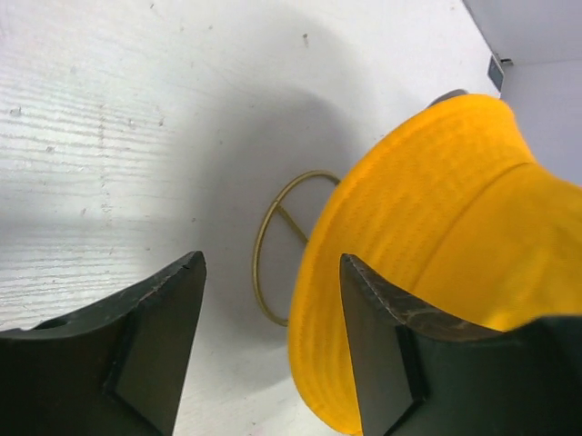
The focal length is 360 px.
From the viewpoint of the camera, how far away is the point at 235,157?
0.248 m

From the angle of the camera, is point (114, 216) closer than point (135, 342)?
No

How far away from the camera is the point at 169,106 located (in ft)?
0.675

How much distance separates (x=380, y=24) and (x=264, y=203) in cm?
22.2

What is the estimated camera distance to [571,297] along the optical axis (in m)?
0.142

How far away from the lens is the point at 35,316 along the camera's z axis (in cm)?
17.5

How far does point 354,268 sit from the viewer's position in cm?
12.3

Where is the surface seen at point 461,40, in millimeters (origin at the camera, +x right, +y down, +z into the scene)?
(252, -258, 503)

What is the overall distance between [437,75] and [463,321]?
0.472 m

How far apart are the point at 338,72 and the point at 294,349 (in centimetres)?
23.9

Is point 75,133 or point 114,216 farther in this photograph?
point 114,216

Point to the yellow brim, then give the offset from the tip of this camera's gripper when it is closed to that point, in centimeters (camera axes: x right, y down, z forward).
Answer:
[371, 220], offset (4.8, -1.7, 2.5)

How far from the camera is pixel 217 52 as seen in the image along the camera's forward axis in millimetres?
222

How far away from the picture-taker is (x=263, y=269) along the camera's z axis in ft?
0.948

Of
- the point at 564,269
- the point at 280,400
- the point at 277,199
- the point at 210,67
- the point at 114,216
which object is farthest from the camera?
the point at 280,400

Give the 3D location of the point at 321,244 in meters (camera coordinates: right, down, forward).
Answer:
(0.018, 0.011, 0.175)

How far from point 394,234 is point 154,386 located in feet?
0.402

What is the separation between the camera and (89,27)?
0.554ft
